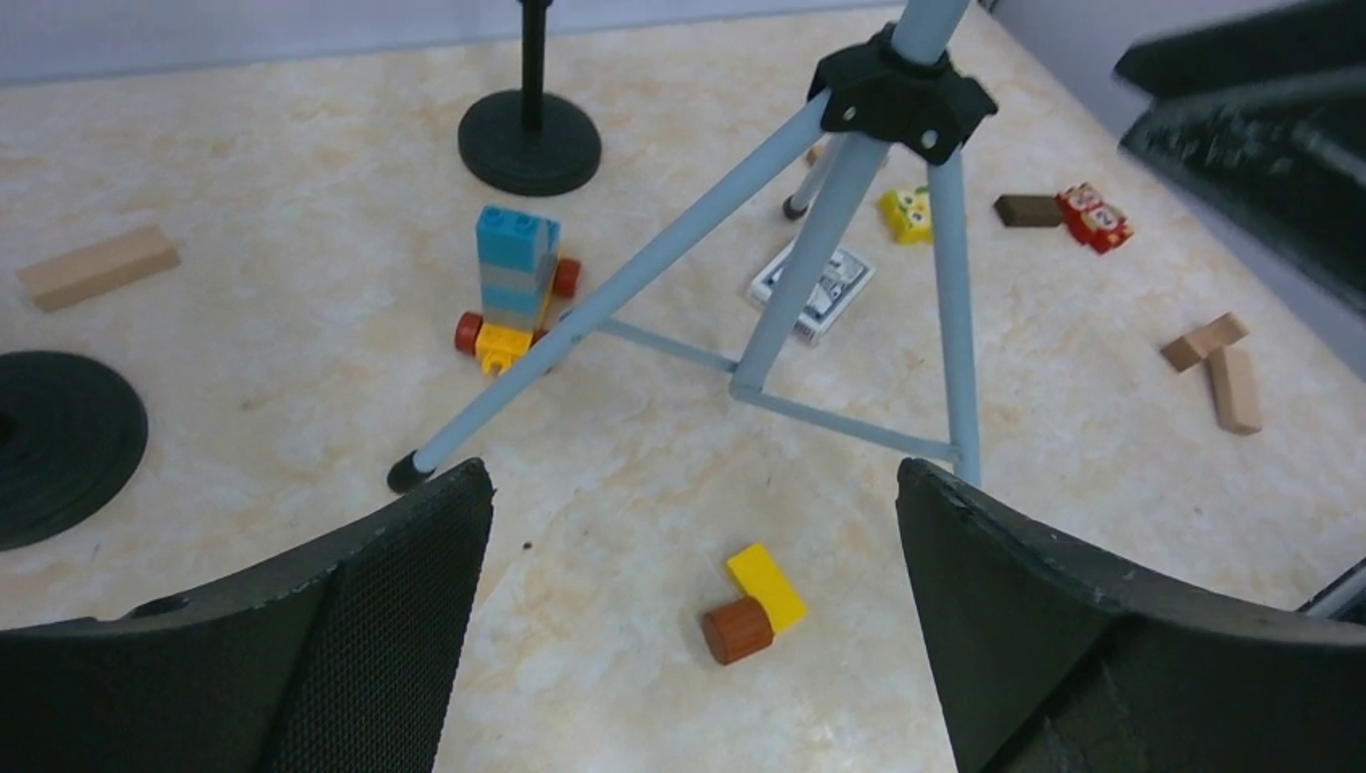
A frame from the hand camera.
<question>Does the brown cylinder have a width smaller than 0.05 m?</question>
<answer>Yep</answer>
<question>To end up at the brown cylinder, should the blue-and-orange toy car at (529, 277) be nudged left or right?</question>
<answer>right</answer>
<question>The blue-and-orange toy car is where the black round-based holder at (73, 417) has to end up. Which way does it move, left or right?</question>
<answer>right</answer>
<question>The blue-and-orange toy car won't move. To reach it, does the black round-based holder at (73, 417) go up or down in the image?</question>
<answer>up</answer>
